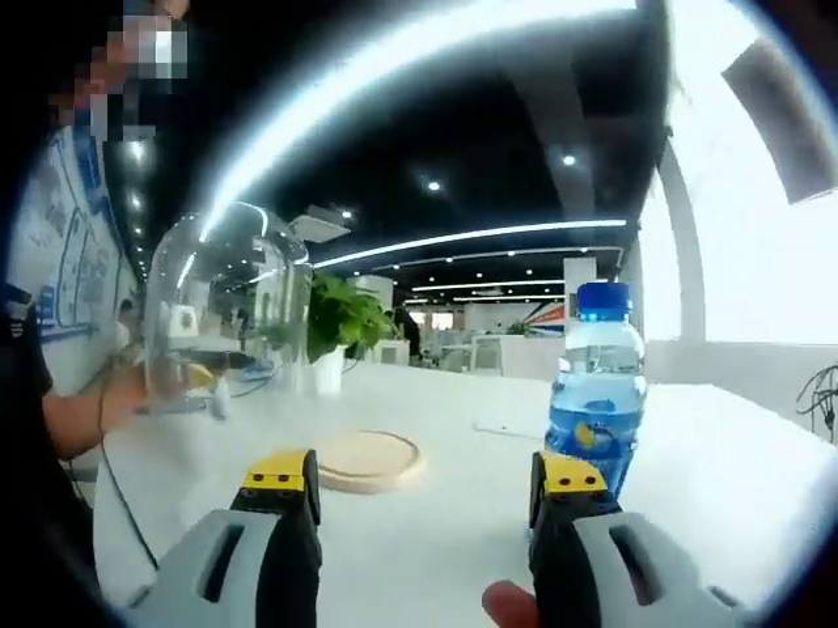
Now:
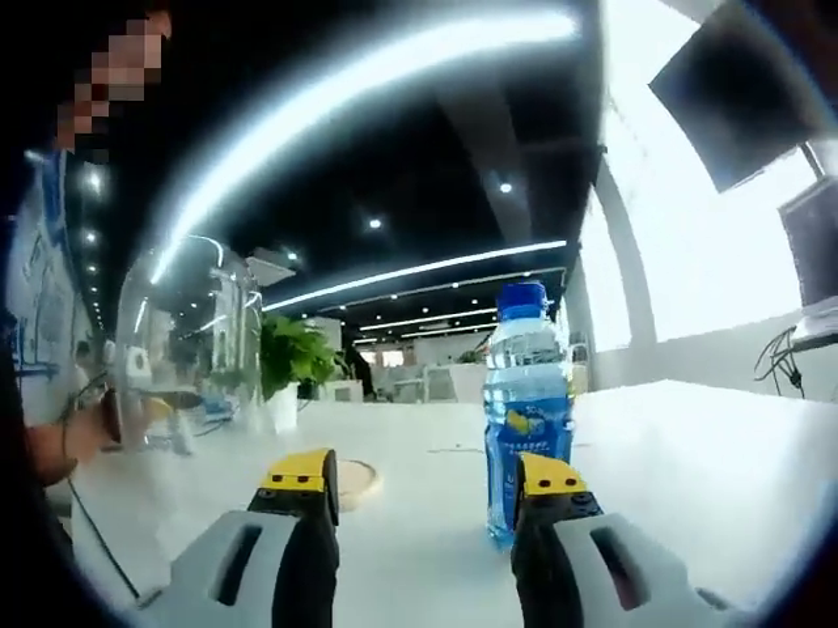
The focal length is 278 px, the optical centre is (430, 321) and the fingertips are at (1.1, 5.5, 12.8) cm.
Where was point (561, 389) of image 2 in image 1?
[631, 403]
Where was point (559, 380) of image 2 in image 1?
[631, 393]
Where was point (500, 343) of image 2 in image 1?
[582, 350]
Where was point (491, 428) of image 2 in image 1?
[554, 435]
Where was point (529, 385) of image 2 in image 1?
[600, 395]
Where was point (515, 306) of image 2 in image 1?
[595, 308]
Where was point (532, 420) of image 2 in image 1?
[599, 436]
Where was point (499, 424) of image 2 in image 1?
[565, 434]
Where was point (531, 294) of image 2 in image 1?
[614, 297]
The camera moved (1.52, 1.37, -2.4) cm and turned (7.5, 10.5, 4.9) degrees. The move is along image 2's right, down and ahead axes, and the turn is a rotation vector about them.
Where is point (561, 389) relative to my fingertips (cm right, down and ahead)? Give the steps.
Same point in image 1: (631, 403)
Lens distortion: too large to triangulate
Depth by eye ≈ 16.6 cm
Right of the camera ≈ 8.7 cm
Down from the camera ≈ 4.5 cm
Offset = (right, down, depth) − fingertips = (8.7, 4.5, 16.6) − (1.1, 5.5, 12.8) = (7.6, -1.0, 3.8) cm
Between the fingers? no
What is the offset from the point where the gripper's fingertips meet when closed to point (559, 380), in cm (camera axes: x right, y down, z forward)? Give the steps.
Same point in image 1: (631, 393)
Lens distortion: too large to triangulate
Depth by eye ≈ 16.9 cm
Right of the camera ≈ 8.7 cm
Down from the camera ≈ 3.9 cm
Offset = (right, down, depth) − fingertips = (8.7, 3.9, 16.9) − (1.1, 5.5, 12.8) = (7.6, -1.6, 4.1) cm
Between the fingers? no
